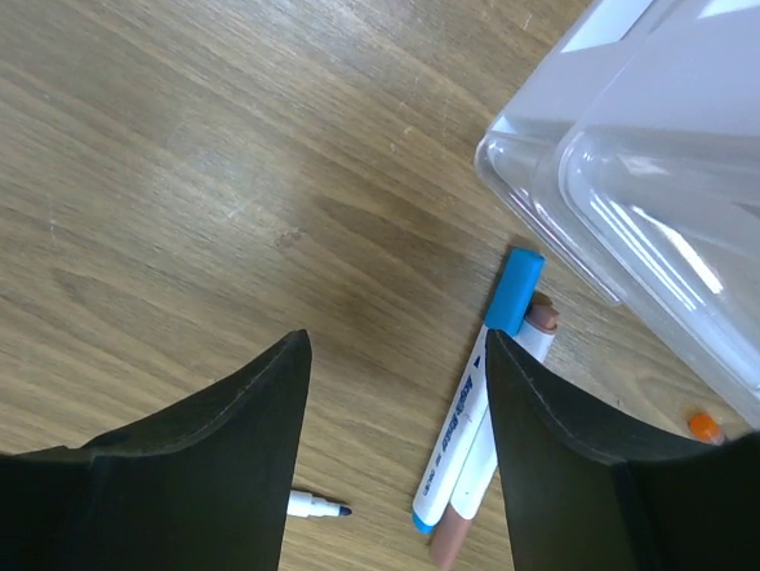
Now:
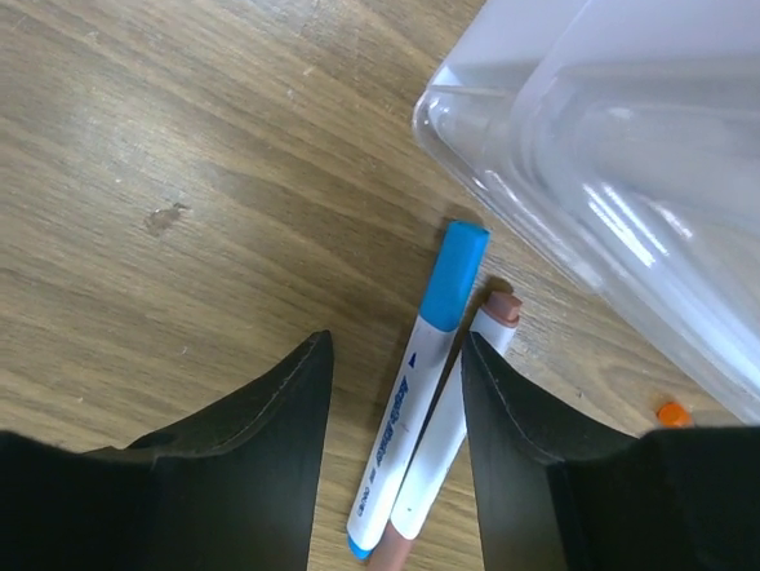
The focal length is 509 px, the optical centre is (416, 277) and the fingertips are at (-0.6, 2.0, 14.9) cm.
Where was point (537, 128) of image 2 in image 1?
[570, 167]
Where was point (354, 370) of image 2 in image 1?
[427, 368]
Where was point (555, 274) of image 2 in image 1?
[595, 293]
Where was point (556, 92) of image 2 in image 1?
[584, 141]
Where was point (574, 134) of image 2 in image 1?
[600, 175]
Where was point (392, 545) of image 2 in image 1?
[452, 525]
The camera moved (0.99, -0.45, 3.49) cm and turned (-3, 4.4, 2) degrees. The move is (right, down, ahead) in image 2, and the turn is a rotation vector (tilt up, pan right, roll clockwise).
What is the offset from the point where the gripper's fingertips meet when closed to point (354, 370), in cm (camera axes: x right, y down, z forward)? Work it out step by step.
Match in image 1: (427, 368)
Lens distortion: small
Without the rotation = (427, 368) rotated by (3, -4.4, -2) degrees = (391, 341)
Disparity in x = 391 - 354 = 37 px
Pixels from centre = 391 - 416 = -25 px
Depth = (focal length · move right - pixels from centre · move ahead) / disparity = (509 · 0.99 - (-25) · 3.49) / 37 = (503.91 - (-87.25)) / 37 = 591.16 / 37 = 16.0 cm
Right of the camera = (x - centre x) · depth / focal length = (354 - 416) · 16.0 / 509 = -1.9 cm
Down from the camera = (y - centre y) · depth / focal length = (370 - 277) · 16.0 / 509 = 2.9 cm
Offset = (right, down, depth) - fingertips = (-1.9, 2.9, 16.0) - (-0.6, 2.0, 14.9) = (-1.3, 0.9, 1.1) cm
Between the fingers? maybe
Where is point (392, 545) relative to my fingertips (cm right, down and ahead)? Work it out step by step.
Match in image 1: (452, 525)
Lens distortion: small
Without the rotation = (452, 525) rotated by (3, -4.4, -2) degrees = (420, 491)
Disparity in y = 491 - 545 = -54 px
Pixels from centre = 491 - 277 = 214 px
Depth = (focal length · move down - pixels from centre · move ahead) / disparity = (509 · (-0.45) - 214 · 3.49) / (-54) = (-229.05 - 746.86) / (-54) = -975.91 / (-54) = 18.1 cm
Right of the camera = (x - centre x) · depth / focal length = (392 - 416) · 18.1 / 509 = -0.9 cm
Down from the camera = (y - centre y) · depth / focal length = (545 - 277) · 18.1 / 509 = 9.5 cm
Offset = (right, down, depth) - fingertips = (-0.9, 9.5, 18.1) - (-0.6, 2.0, 14.9) = (-0.3, 7.5, 3.2) cm
Between the fingers? no
